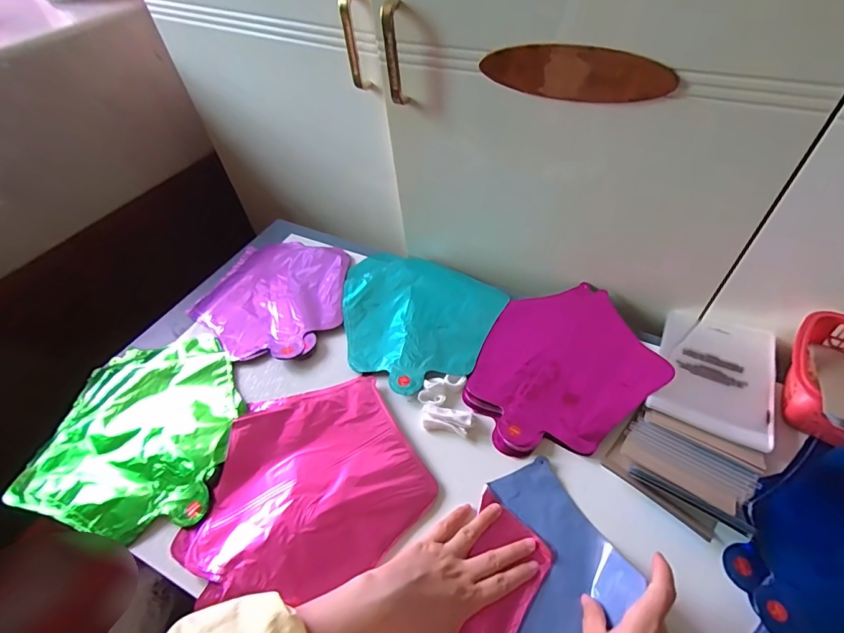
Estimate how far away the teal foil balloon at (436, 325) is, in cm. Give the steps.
Opposite edges: (341, 300), (509, 300)
Actual size ≈ 24.0 cm
Size in the image = 509 - 341 = 168 px
Focal length ≈ 420 px
Depth = focal length × actual size / size in the image = 420 × 24.0 / 168 = 60.0 cm
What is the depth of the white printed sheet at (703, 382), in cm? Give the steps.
Opposite edges: (646, 399), (774, 433)
Actual size ≈ 15.9 cm
Size in the image = √((774 - 646)² + (433 - 399)²) = 132 px
Depth = focal length × actual size / size in the image = 420 × 15.9 / 132 = 50.6 cm
